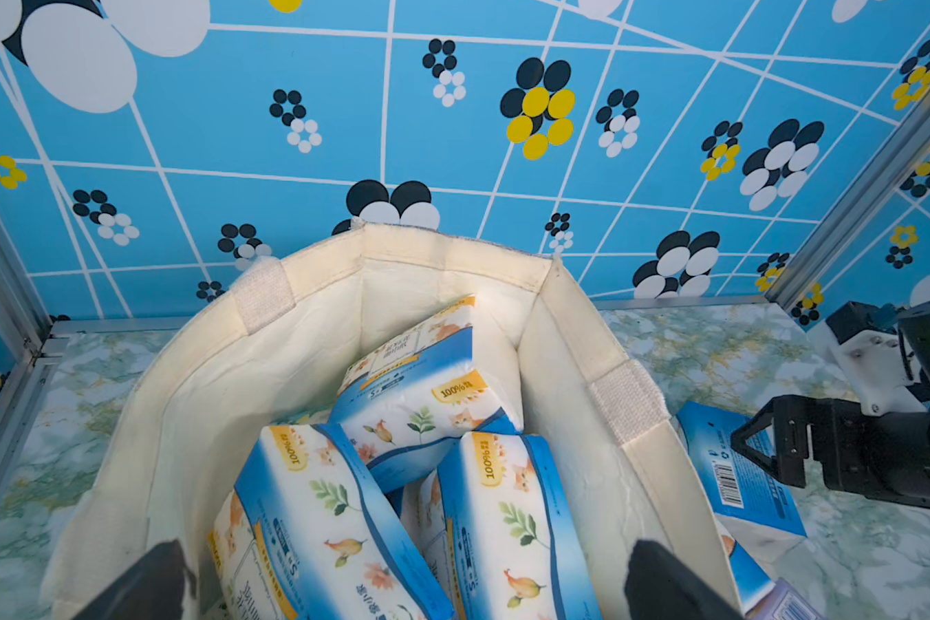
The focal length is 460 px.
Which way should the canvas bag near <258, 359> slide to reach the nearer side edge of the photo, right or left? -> left
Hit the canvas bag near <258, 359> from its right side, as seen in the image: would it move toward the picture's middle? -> no
